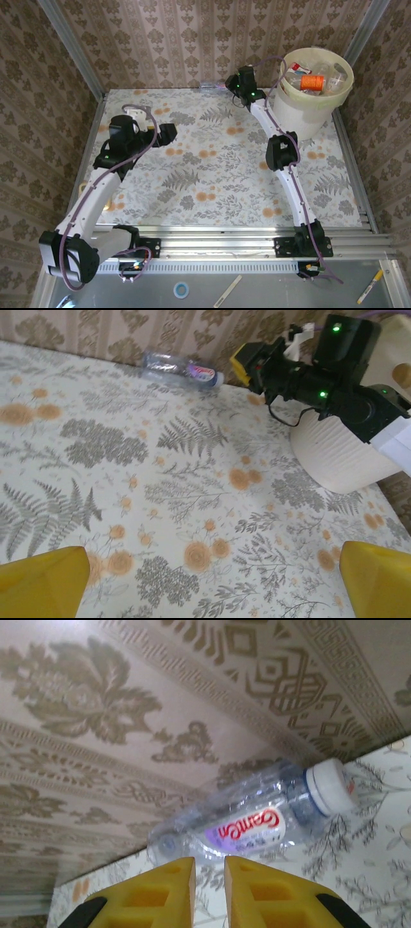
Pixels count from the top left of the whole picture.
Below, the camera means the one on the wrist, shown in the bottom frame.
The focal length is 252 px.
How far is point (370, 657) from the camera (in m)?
0.117
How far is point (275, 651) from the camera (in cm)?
11.0
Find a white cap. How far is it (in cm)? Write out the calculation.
Position in the image: (328, 788)
Endpoints: (320, 763), (340, 812)
Size in pixels = √((340 − 320)² + (812 − 763)²) = 53 px
Actual size ≈ 3.1 cm
Distance from the camera = focal length × actual size / size in pixels = 252 × 3.1 / 53 = 14.7 cm
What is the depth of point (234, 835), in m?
0.170
